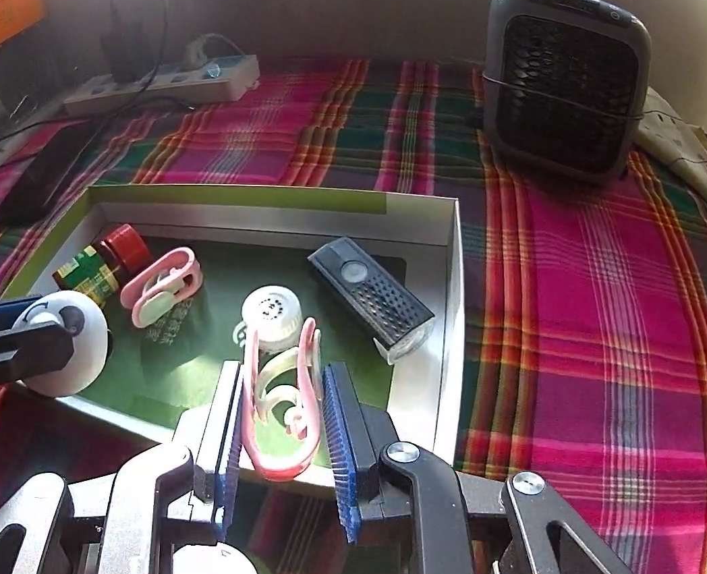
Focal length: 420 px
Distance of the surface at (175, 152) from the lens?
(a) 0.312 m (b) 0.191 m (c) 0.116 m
(a) 0.312 m
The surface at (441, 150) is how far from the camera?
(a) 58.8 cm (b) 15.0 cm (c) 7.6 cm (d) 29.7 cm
(d) 29.7 cm
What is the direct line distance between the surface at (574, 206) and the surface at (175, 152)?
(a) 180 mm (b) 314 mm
(b) 314 mm
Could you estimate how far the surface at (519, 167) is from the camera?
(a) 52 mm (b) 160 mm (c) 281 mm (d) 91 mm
(c) 281 mm
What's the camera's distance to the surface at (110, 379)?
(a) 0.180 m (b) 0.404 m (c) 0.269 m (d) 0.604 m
(a) 0.180 m
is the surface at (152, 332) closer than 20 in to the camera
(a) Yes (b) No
(a) Yes
